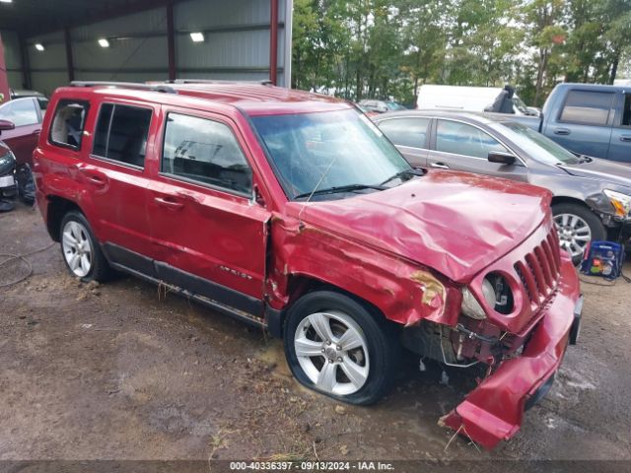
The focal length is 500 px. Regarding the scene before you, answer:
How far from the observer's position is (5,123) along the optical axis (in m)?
7.70

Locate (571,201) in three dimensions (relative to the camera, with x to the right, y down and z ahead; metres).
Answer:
(2.94, -0.40, 5.78)

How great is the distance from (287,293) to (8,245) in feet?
15.2

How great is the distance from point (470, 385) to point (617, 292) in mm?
2759

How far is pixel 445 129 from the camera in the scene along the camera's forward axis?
651cm

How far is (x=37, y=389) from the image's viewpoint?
334cm

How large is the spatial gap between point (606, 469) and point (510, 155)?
3.80 metres

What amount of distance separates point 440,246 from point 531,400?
0.93 m

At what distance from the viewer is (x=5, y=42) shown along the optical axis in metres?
25.6

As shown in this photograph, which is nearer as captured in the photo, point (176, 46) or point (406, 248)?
point (406, 248)

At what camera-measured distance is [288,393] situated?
3.32 meters

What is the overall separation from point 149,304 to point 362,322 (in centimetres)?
245

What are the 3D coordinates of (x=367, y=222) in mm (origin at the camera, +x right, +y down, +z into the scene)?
(294, -81, 2850)

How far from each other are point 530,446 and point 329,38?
86.6ft

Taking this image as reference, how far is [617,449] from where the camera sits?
2.90m

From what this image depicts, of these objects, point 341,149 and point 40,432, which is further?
point 341,149

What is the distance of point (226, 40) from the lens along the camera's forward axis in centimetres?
1518

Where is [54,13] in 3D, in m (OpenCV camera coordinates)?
(-10.83, -9.28, 20.88)

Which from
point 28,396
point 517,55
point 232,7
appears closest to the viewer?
point 28,396

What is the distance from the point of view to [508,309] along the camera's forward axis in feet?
8.96

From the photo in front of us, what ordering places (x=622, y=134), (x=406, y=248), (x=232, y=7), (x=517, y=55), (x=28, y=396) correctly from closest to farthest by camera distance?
(x=406, y=248) → (x=28, y=396) → (x=622, y=134) → (x=232, y=7) → (x=517, y=55)

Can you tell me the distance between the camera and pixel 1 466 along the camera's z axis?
2.66 metres

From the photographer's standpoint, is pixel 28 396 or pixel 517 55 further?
pixel 517 55
